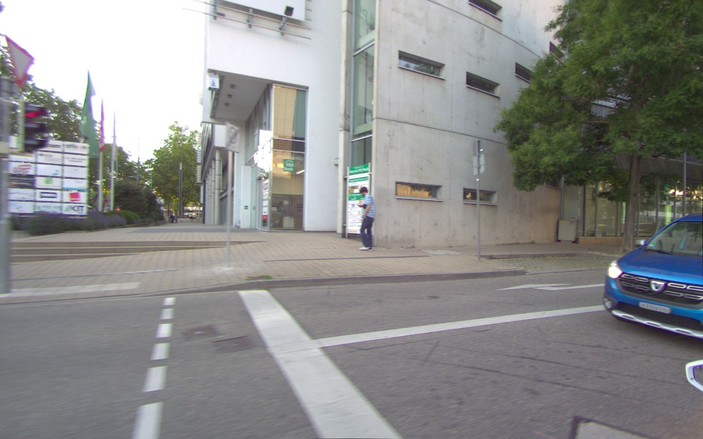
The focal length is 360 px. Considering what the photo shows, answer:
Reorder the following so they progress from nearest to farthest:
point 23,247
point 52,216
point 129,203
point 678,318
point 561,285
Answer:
point 678,318 < point 561,285 < point 23,247 < point 52,216 < point 129,203

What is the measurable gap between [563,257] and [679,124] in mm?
5124

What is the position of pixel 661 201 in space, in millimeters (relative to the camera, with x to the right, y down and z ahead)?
(20256, -1295, 23776)

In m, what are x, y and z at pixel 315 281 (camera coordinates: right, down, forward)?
(-0.80, 1.17, 7.33)

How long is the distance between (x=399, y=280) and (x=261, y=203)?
35.1 feet

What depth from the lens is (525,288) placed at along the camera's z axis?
7.78 m

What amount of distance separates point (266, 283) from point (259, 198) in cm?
1133

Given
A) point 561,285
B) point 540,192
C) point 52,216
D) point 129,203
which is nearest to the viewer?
point 561,285

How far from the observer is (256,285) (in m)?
6.73

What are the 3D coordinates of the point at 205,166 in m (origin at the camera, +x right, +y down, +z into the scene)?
(-16.69, -6.02, 40.60)

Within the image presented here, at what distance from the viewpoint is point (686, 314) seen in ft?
13.9

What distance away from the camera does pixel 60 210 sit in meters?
14.9

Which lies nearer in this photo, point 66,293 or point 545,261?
point 66,293

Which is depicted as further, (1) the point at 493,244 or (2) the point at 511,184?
(1) the point at 493,244

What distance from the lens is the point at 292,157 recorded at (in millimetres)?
16666

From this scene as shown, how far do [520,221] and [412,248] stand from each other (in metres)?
6.83

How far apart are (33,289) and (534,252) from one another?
1378 centimetres

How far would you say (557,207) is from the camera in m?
19.2

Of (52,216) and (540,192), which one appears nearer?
(52,216)

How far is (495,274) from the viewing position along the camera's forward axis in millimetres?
9325

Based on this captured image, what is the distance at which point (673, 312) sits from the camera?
4.24 metres

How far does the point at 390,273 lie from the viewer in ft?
27.1

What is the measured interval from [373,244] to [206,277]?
5.23 meters
